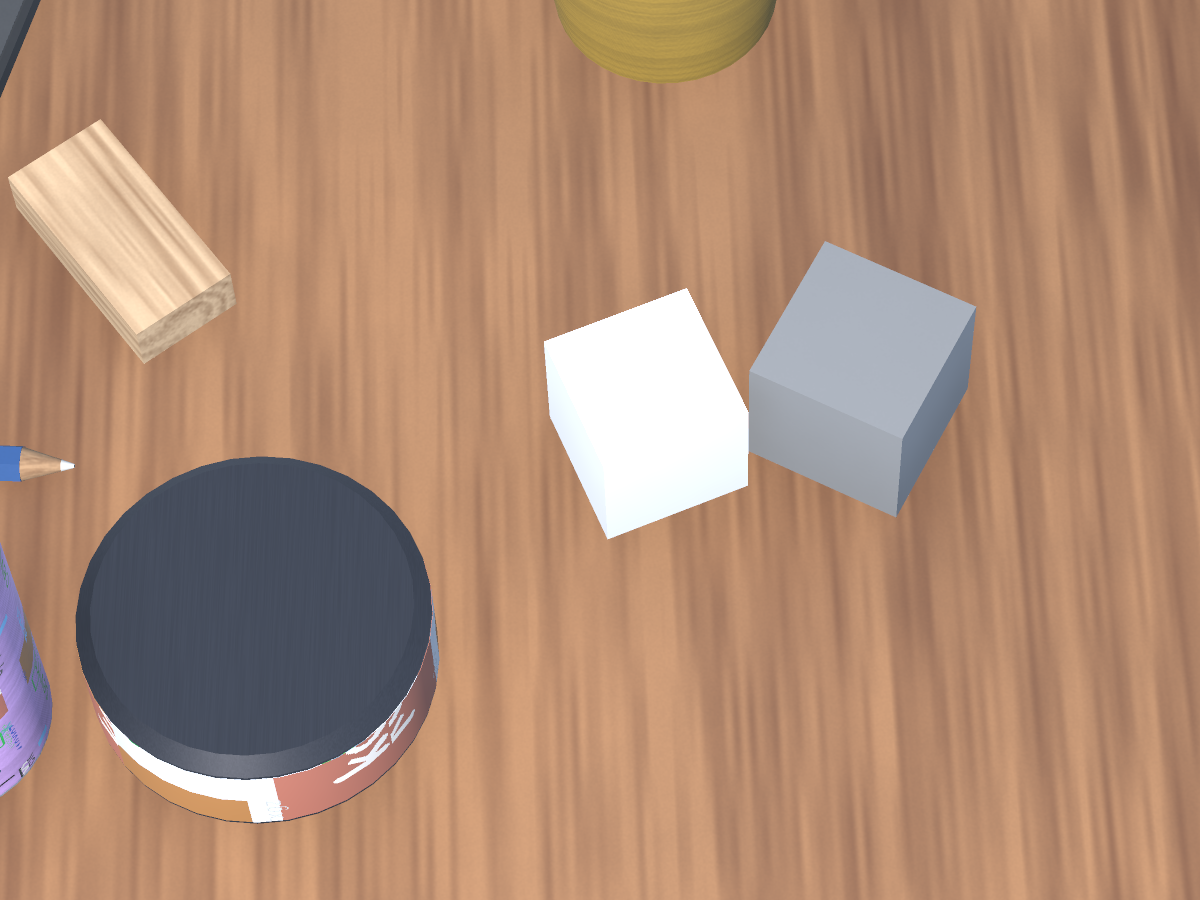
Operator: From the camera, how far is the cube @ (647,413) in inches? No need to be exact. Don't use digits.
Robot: Thirty-nine inches
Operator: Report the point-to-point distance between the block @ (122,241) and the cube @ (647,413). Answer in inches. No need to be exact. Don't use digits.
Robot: Six inches
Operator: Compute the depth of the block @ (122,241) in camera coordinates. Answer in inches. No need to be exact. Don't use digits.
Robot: Forty-one inches
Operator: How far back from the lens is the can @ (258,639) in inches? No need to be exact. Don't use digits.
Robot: Thirty-eight inches
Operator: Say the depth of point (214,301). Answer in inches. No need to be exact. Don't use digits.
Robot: Forty-one inches
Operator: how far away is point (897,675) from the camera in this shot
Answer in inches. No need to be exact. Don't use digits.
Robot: Thirty-nine inches
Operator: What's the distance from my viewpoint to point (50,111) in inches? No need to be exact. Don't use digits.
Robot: Forty-two inches
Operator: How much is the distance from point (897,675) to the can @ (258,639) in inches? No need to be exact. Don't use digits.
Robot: Six inches
